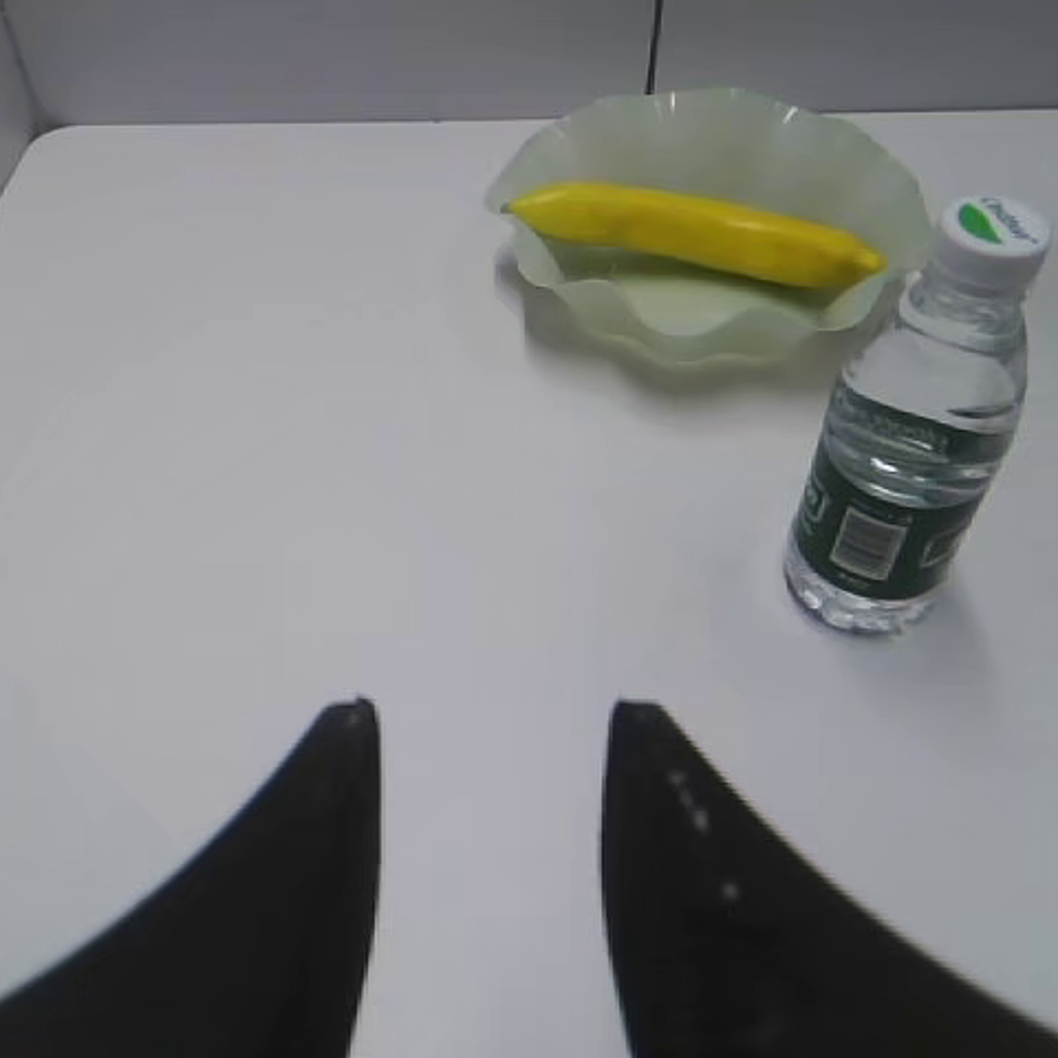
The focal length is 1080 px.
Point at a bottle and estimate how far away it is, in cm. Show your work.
Pixel: (929, 402)
Opposite edges: (843, 374), (1003, 453)
Size in the image = √((1003 - 843)² + (453 - 374)²) = 178 px
Physical size ≈ 5.6 cm
Depth = focal length · physical size / size in the image = 1080 · 5.6 / 178 = 34.0 cm
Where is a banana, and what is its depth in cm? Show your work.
Pixel: (726, 236)
Opposite edges: (521, 196), (882, 268)
Size in the image = √((882 - 521)² + (268 - 196)²) = 368 px
Physical size ≈ 18.3 cm
Depth = focal length · physical size / size in the image = 1080 · 18.3 / 368 = 53.7 cm
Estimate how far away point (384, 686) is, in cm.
41.5
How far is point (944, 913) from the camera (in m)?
0.353
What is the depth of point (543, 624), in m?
0.433
